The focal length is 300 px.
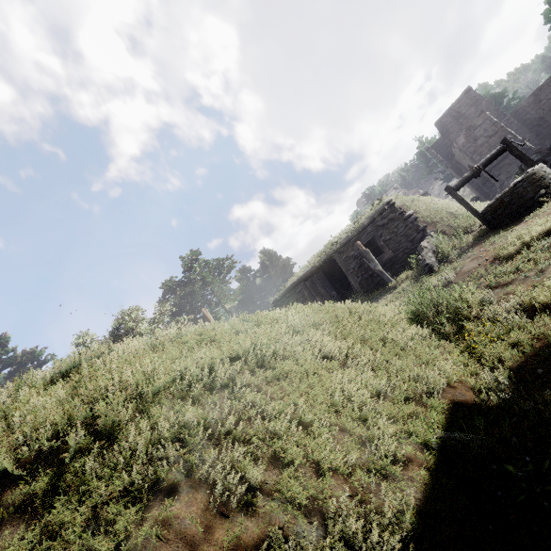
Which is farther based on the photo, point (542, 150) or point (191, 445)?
point (542, 150)

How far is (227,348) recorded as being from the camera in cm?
369

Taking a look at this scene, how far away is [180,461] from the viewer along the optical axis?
7.47ft

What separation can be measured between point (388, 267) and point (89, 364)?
1195 cm

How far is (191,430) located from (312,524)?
116 cm

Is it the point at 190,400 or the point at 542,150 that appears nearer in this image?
the point at 190,400

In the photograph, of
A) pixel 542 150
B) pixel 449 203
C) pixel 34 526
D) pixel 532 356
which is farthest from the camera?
pixel 449 203

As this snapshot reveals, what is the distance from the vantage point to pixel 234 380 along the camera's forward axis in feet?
10.8

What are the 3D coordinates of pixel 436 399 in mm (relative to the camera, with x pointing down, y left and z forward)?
(1433, -1847, 3441)

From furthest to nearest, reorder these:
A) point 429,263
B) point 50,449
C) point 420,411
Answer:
point 429,263 > point 420,411 > point 50,449

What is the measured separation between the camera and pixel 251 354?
138 inches

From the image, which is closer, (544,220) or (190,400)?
(190,400)

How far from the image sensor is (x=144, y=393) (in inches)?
113

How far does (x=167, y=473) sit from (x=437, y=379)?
3.07m

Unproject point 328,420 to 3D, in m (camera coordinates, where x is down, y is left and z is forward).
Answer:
(1.48, -0.54, 3.05)

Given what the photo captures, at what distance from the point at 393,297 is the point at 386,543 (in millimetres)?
8490

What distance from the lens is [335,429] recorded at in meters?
2.95

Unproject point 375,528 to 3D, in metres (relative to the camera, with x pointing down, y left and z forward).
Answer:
(1.77, -0.69, 2.07)

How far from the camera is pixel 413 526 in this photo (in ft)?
7.05

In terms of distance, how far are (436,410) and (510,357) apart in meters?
1.33

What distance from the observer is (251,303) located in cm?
5432

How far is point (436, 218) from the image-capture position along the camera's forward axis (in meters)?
12.7

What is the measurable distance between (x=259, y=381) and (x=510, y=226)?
8.50 meters
